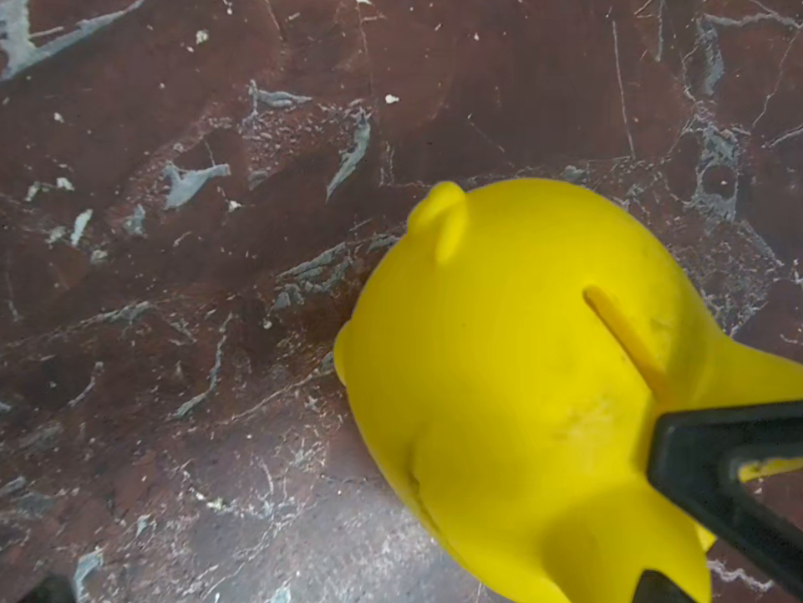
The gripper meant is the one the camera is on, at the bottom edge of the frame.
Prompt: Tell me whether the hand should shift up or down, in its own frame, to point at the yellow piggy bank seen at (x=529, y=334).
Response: Up.

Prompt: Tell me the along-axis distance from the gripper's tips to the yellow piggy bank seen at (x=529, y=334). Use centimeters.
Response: 4.4 centimeters.

